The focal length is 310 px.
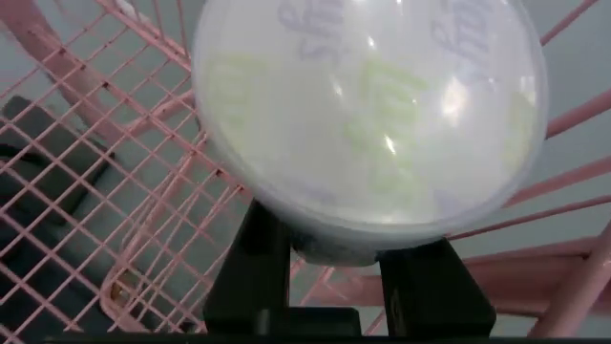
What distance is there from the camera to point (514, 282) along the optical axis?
0.418 feet

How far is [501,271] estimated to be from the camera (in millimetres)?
135

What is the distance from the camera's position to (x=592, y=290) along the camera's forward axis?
9.6 cm

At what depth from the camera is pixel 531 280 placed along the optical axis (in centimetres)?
12.0
